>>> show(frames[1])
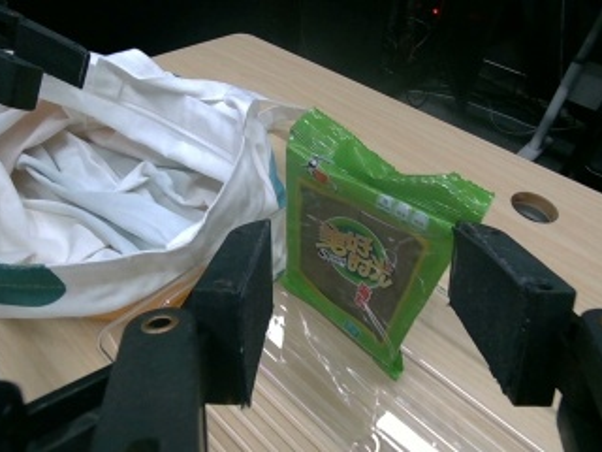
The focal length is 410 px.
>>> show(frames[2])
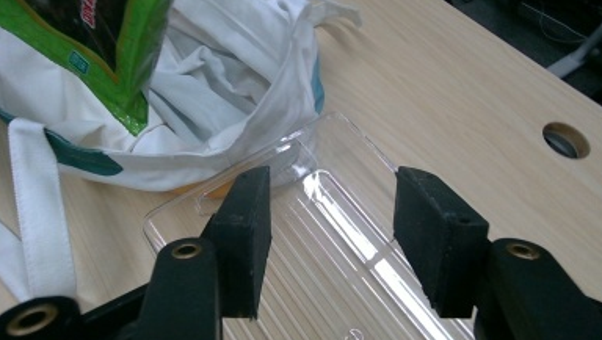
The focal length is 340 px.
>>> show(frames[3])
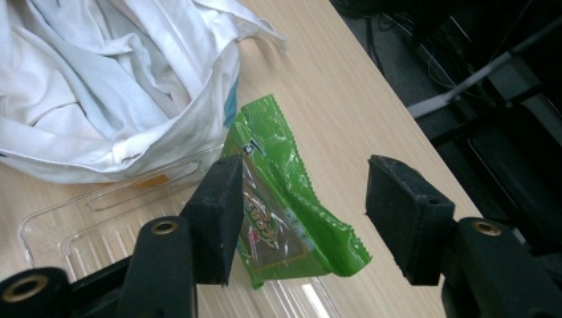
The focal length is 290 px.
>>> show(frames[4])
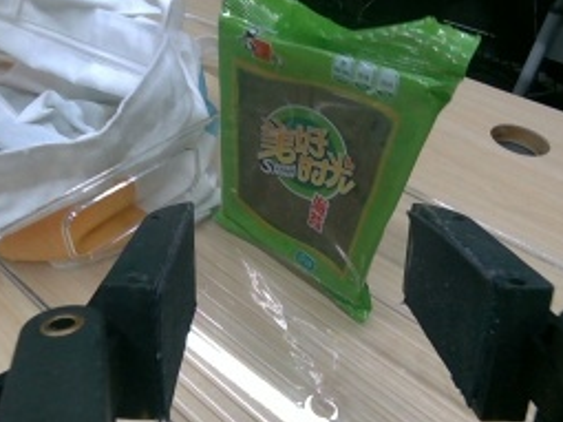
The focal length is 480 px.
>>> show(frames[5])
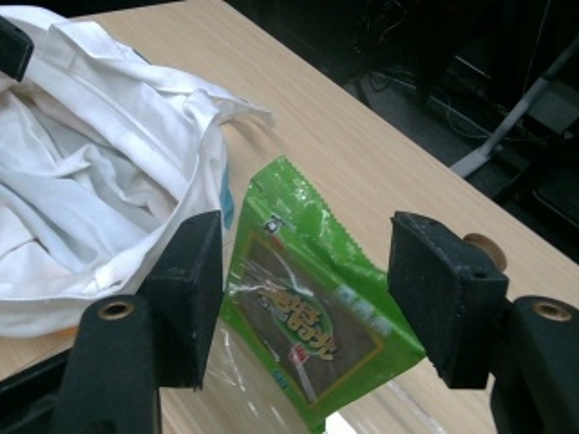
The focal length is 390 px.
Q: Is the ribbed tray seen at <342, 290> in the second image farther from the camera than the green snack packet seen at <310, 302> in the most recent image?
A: Yes.
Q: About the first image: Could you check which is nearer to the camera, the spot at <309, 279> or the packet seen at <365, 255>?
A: packet seen at <365, 255>
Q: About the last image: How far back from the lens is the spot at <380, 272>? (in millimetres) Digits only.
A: 171
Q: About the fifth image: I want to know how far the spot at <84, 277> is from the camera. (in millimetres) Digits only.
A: 223
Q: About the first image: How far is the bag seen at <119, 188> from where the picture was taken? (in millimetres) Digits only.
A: 367
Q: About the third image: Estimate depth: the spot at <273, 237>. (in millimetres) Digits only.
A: 207
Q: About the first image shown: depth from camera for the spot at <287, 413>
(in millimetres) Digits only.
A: 258
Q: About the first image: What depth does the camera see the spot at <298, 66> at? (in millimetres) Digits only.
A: 615
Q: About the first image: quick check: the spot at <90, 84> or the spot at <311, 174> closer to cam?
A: spot at <311, 174>
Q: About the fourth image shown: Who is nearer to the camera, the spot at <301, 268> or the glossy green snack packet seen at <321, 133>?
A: glossy green snack packet seen at <321, 133>
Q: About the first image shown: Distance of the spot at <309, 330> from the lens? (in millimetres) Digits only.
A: 301
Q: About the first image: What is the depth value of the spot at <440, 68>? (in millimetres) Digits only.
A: 1803
